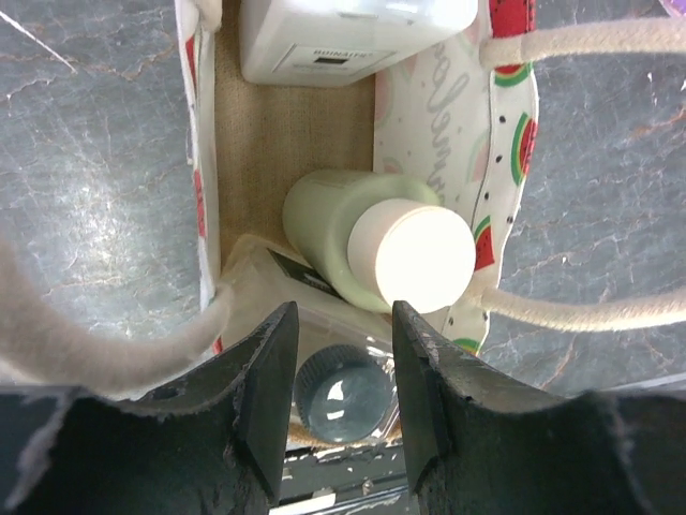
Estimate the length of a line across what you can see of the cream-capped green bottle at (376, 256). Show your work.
True size ≈ 6.5 cm
Edges: (373, 311), (383, 174)
Apparent size = √((383 - 373)² + (311 - 174)²) = 137 px
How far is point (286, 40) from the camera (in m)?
0.167
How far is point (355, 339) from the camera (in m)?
0.170
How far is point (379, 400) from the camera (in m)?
0.153
